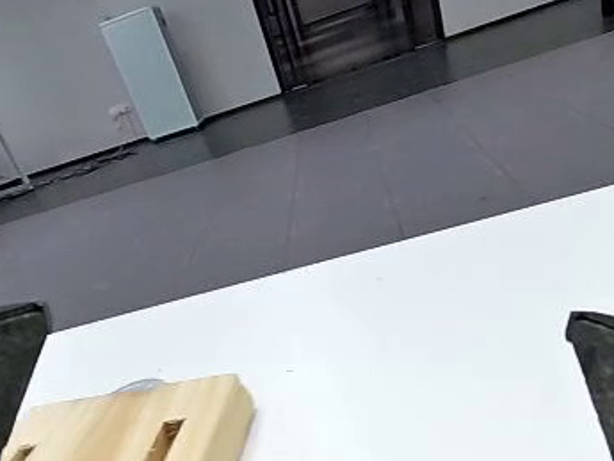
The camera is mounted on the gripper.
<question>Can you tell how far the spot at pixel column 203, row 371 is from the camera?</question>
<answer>around 34.6 cm</answer>
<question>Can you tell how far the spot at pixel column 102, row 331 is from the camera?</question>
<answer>around 45.0 cm</answer>
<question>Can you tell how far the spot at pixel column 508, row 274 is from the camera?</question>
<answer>around 34.3 cm</answer>
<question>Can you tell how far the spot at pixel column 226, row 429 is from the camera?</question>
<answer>around 26.6 cm</answer>
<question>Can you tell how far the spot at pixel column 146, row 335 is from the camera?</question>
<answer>around 41.8 cm</answer>
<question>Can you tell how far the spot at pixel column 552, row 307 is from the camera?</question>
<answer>around 29.9 cm</answer>
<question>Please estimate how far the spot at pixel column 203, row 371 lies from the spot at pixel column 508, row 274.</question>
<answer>around 20.6 cm</answer>
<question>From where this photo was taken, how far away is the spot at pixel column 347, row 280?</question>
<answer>around 39.9 cm</answer>
